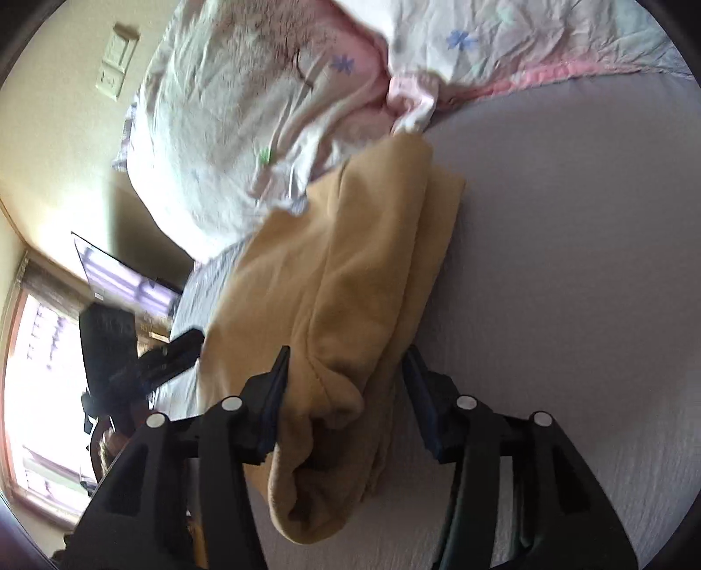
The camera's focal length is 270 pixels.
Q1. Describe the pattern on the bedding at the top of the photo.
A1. The pale bedding has small scattered blue and green flower-like motifs.

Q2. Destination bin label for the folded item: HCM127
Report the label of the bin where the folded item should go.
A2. The folded item should go in the bin labelled HCM127.

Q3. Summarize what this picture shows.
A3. A tan piece of soft fabric is bunched up on a grey sheet between black gripper fingers, with patterned bedding behind it, another black gripper at the left, and a bright window in the background.

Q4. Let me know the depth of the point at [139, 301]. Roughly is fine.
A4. Estimated at 2297 millimetres.

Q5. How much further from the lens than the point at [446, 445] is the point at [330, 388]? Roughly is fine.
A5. About 31 millimetres.

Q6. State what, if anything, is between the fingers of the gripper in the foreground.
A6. A bunched-up piece of tan fabric is between the gripper's fingers.

